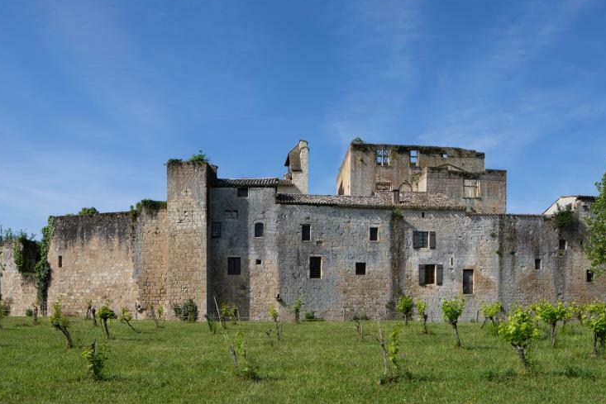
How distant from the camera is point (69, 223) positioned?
38410mm

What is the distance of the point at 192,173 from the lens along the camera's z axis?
116 ft

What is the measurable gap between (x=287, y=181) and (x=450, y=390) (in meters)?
36.8

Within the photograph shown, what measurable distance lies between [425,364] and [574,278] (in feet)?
89.7

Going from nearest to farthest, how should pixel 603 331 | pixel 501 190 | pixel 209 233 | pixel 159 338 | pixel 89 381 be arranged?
pixel 89 381 < pixel 603 331 < pixel 159 338 < pixel 209 233 < pixel 501 190

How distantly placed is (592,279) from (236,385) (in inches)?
1298

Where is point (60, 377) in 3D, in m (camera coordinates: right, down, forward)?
(-5.87, 4.27, 13.82)

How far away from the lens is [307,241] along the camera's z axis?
36.4 metres

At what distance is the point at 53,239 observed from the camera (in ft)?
127

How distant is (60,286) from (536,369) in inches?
1304

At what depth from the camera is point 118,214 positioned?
37.1 meters

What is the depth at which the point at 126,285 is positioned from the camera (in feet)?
120

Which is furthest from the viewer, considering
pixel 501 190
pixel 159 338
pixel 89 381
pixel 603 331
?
pixel 501 190

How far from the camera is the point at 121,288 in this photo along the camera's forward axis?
3648 cm

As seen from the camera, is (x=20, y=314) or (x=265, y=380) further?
(x=20, y=314)

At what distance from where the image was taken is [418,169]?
4578cm

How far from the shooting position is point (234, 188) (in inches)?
1438

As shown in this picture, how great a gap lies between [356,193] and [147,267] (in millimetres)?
17743

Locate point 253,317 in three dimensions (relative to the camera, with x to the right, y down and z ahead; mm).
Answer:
(-3151, 7387, 35701)

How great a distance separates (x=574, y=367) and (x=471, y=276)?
23418 millimetres

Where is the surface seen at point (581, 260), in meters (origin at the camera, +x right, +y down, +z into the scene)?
(19.47, 4.11, 37.91)

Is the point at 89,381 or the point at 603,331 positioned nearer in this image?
the point at 89,381
